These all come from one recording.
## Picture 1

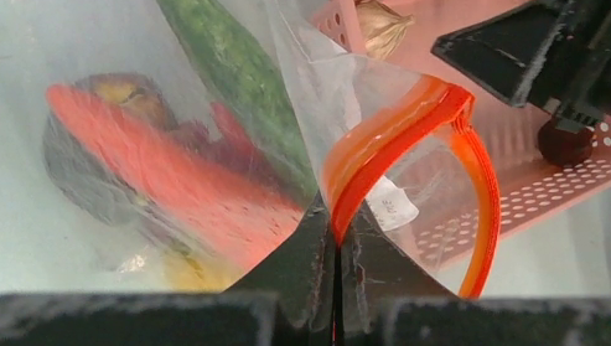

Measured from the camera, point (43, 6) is 34.5cm away.
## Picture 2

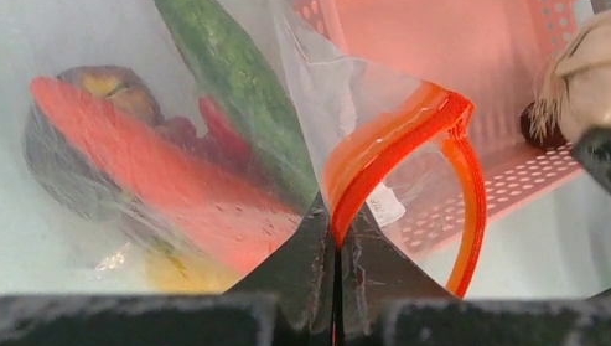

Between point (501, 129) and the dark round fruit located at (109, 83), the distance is 35.0cm.
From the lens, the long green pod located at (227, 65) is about 35.6cm away.
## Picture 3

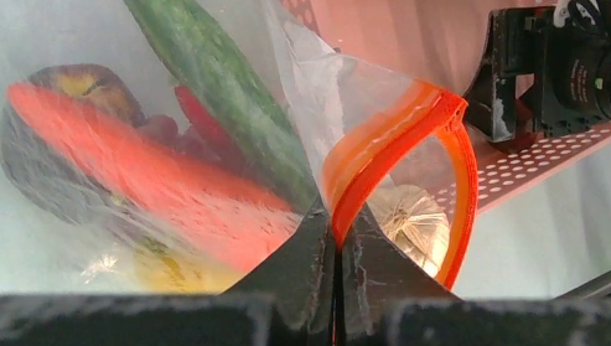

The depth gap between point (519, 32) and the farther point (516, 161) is 7.2cm.
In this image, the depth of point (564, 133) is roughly 39.2cm.
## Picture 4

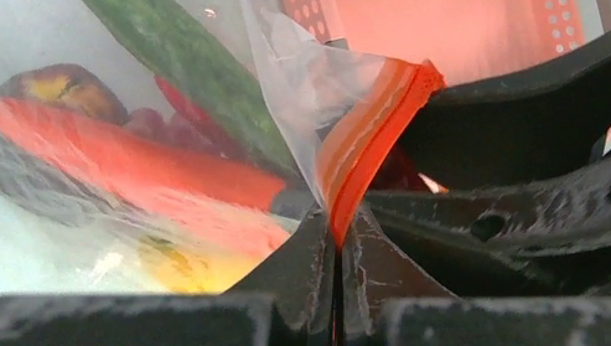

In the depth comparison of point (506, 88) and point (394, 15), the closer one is point (506, 88).
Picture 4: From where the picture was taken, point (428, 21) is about 45.6cm away.
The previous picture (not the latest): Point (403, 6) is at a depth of 45.2cm.
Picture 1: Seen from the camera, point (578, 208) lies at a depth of 53.6cm.
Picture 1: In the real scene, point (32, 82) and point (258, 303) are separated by 35.4cm, point to point.
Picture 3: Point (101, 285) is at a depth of 35.3cm.
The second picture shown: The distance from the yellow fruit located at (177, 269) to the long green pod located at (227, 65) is 14.0cm.
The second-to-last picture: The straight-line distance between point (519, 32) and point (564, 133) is 8.5cm.
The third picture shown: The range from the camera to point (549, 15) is 36.7cm.
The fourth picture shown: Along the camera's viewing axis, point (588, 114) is 16.0cm out.
